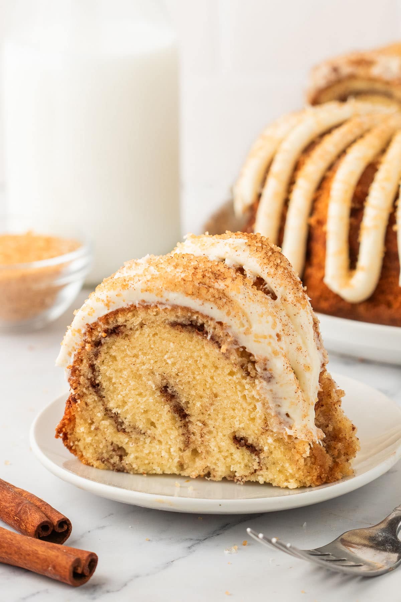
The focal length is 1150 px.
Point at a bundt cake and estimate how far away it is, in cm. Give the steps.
Pixel: (206, 370)
Edges: (66, 333), (352, 425)
Apparent size = sqrt((352 - 66)^2 + (425 - 333)^2) = 300 px
True size ≈ 9.5 cm
Depth = focal length * true size / apparent size = 1150 * 9.5 / 300 = 36.4 cm
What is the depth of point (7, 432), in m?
0.431
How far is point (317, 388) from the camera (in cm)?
36.6
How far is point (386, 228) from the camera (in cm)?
49.3
